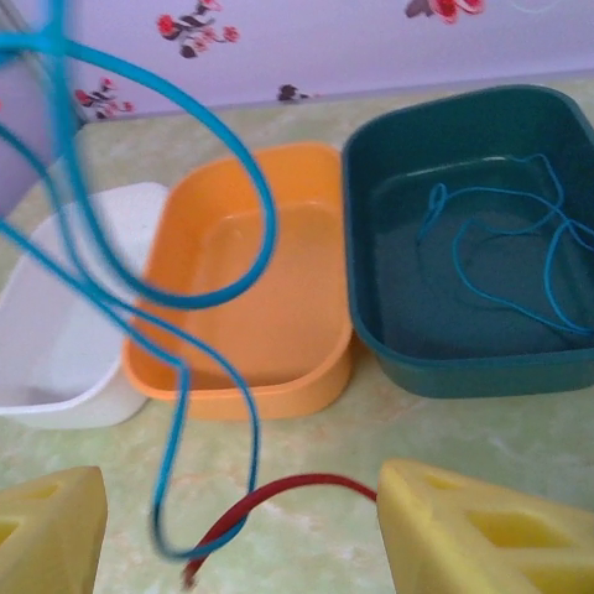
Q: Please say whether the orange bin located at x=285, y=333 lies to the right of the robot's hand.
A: Yep
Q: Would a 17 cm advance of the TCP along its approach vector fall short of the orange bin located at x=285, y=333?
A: Yep
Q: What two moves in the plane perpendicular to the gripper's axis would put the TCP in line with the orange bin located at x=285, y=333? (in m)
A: You'd move 0.040 m right and 0.113 m down.
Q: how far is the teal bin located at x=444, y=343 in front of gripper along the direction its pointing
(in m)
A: Looks like 0.215 m.
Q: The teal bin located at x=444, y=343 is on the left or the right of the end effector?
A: Should be right.
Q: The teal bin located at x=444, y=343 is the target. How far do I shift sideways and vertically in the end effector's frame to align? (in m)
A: It's 0.143 m right and 0.093 m down.
